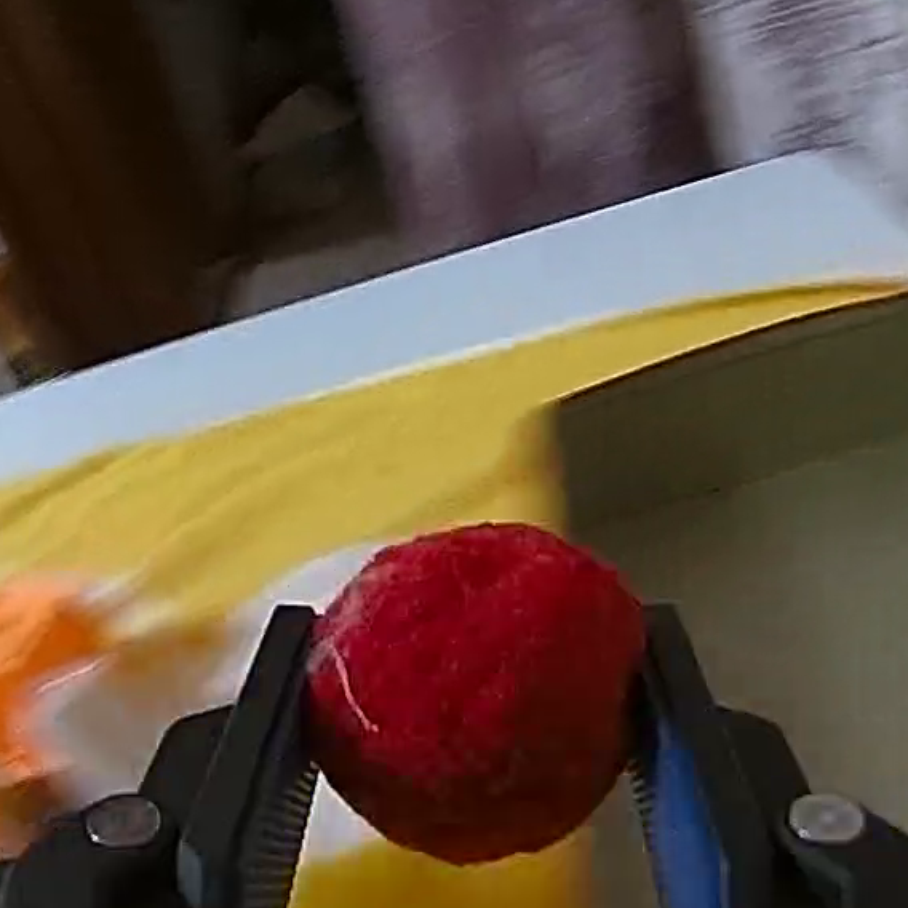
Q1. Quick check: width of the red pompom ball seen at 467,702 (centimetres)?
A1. Roughly 3.4 cm.

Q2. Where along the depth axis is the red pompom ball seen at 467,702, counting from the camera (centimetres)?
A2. Roughly 9.6 cm.

